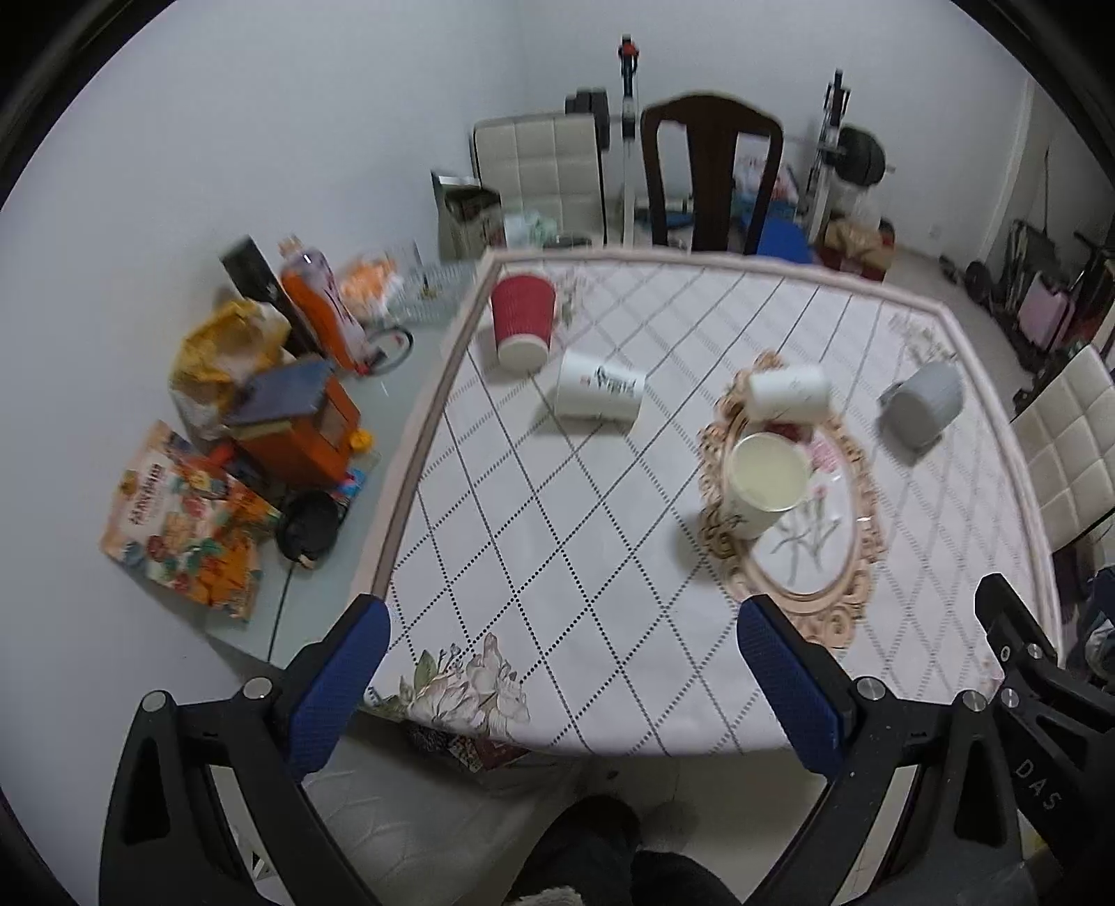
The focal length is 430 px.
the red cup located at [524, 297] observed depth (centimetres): 50
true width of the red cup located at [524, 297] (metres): 0.07
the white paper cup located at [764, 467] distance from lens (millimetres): 336
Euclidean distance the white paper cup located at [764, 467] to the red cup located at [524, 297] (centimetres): 35
